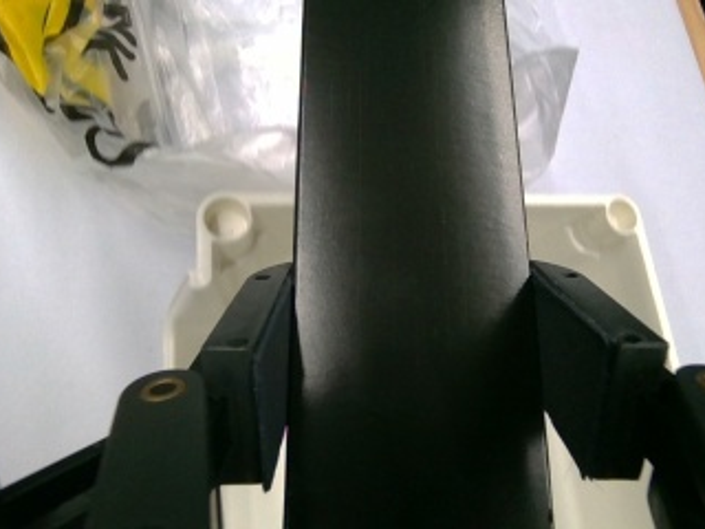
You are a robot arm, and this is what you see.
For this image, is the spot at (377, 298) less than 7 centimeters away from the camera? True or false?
false
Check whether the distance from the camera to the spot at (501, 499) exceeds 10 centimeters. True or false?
false
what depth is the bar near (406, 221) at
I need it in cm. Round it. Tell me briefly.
The depth is 9 centimeters.
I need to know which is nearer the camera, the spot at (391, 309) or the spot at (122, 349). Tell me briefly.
The spot at (391, 309) is closest.
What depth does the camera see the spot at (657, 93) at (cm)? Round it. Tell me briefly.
36 centimeters, roughly.
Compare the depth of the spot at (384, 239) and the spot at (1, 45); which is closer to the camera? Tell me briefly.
The spot at (384, 239), it seems.
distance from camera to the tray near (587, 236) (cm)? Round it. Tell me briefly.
Estimated at 23 centimeters.
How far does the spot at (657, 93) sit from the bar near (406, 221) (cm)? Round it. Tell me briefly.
About 37 centimeters.
